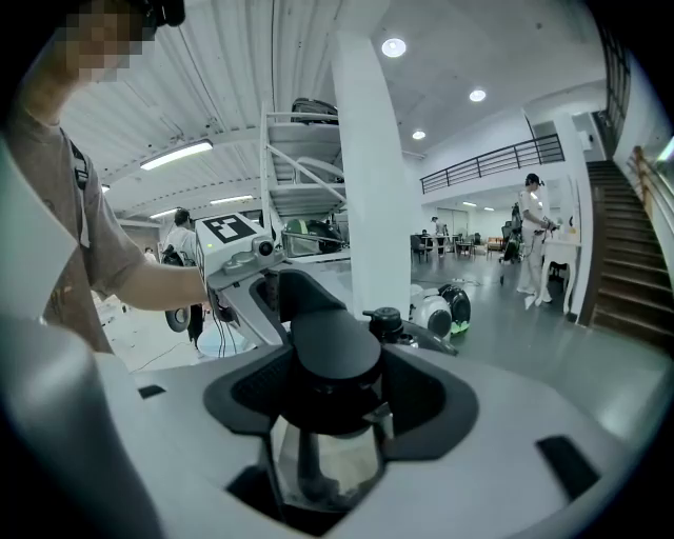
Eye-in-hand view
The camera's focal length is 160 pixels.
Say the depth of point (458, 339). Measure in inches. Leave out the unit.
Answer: 40.1
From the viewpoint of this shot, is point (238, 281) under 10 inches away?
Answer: yes
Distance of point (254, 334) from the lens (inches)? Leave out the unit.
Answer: 4.6
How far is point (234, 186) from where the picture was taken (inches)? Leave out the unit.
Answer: 137.2
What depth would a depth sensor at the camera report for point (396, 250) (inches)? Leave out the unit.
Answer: 29.5
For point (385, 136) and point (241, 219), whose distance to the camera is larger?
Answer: point (385, 136)
